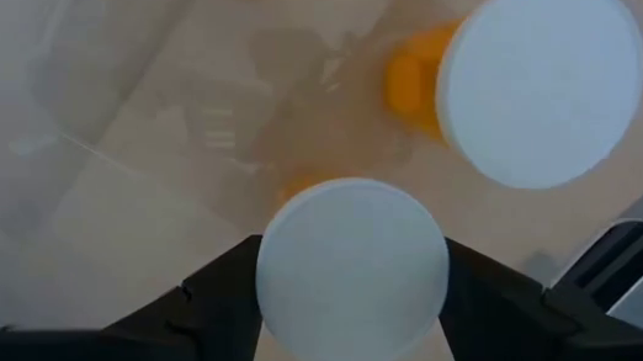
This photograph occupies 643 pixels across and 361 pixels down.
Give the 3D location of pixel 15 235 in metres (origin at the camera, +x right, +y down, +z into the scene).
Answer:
(-0.122, 0.022, 0.156)

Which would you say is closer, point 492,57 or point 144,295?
point 492,57

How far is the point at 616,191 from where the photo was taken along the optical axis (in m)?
0.179

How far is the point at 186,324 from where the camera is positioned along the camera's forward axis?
60 millimetres

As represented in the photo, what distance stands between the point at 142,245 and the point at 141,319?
0.362ft

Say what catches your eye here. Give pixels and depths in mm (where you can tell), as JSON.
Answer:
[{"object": "white-capped bottle", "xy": [350, 301], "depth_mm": 88}, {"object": "clear bin", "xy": [81, 109]}]

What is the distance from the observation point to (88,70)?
0.140 meters

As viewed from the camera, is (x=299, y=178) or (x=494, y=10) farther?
(x=299, y=178)

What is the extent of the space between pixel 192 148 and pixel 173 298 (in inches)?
3.66

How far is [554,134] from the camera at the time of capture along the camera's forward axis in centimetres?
8.9

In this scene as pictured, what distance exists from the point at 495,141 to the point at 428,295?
3.7 centimetres

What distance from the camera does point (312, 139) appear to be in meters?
0.156

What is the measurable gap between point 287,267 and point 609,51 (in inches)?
3.25

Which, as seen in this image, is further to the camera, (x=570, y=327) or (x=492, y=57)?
(x=492, y=57)

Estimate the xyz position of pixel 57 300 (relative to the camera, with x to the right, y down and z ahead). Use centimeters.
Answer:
(-11.3, 5.1, 16.6)

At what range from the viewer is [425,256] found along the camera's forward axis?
0.088m

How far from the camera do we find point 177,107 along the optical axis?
0.147m

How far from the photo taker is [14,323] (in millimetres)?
168
